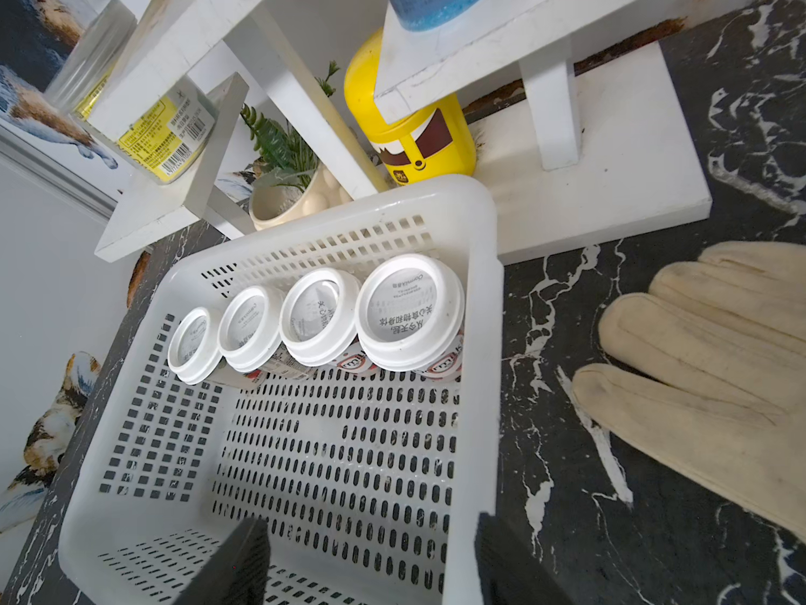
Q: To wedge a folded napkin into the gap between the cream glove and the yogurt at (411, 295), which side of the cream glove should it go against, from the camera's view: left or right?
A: Left
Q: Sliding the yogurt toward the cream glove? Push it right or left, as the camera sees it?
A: Right
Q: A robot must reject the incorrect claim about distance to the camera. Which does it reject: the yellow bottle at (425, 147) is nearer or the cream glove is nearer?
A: The yellow bottle is nearer
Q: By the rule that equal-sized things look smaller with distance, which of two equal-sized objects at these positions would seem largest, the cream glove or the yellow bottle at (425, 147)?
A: The cream glove
